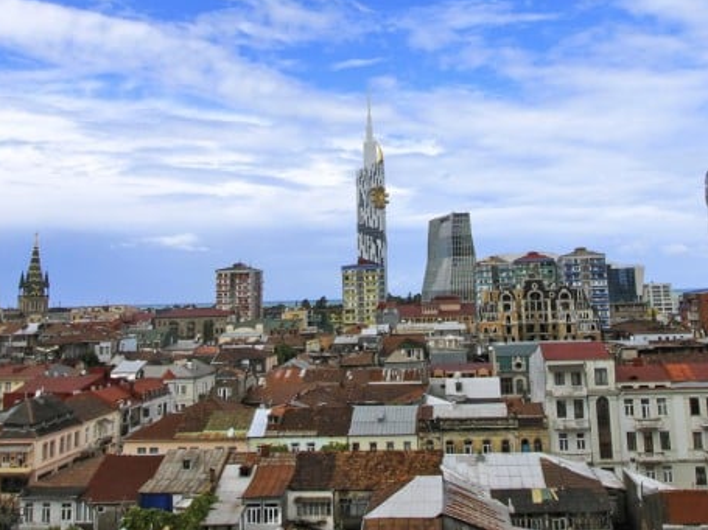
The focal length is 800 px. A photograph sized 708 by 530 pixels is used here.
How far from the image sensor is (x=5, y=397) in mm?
77858

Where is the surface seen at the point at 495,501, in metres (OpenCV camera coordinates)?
(6.69, 10.89, 37.71)

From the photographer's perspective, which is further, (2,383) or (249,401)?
(2,383)

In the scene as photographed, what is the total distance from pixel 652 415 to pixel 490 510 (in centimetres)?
1764

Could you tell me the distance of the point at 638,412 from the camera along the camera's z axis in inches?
1907

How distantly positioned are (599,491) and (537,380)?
17.0m

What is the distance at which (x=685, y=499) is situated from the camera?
110 feet

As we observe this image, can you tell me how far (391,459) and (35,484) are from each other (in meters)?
22.9

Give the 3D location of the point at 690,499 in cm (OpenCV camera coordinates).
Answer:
(1428, 992, 3364)

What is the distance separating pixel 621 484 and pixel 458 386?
20834 mm

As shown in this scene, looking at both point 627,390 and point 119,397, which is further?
point 119,397

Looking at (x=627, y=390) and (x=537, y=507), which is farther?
(x=627, y=390)

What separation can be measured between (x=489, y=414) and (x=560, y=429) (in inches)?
178

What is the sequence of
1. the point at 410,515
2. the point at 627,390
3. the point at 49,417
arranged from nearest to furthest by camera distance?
the point at 410,515, the point at 627,390, the point at 49,417

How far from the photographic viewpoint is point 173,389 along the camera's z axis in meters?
78.1

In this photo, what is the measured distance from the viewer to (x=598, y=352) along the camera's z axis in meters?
49.8

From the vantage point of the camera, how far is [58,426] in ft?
194

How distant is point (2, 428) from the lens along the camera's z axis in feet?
188

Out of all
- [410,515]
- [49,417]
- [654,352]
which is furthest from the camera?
[654,352]

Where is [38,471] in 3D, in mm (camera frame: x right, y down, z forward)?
(-20384, 13412, 56423)

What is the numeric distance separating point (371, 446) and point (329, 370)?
30071 millimetres

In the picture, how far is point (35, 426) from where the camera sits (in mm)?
56999

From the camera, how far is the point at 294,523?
39.6m
